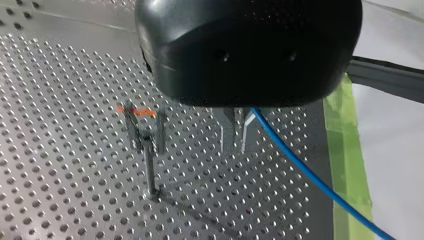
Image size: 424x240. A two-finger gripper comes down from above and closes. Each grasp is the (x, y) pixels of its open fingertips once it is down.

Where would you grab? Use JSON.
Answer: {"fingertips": [[118, 153], [169, 111]]}

